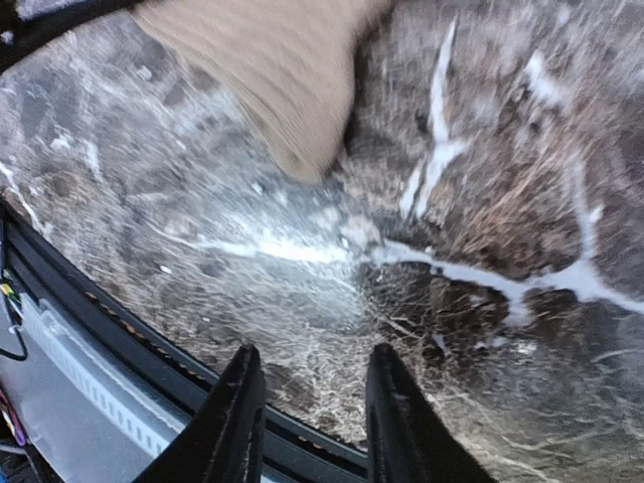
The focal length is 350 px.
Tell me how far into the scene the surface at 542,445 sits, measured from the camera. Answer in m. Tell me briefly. The z-distance from the camera to the surface at 542,445 is 0.108 metres.
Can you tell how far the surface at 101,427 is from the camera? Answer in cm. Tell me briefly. In camera coordinates, the surface at 101,427 has a depth of 24.2 centimetres.
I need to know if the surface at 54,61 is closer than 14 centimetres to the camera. no
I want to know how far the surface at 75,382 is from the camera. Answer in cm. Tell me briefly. From where the picture was taken, the surface at 75,382 is about 24.2 centimetres away.
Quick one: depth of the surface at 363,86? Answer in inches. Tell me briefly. The camera is separated from the surface at 363,86 by 4.5 inches.
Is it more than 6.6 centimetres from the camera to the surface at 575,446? yes
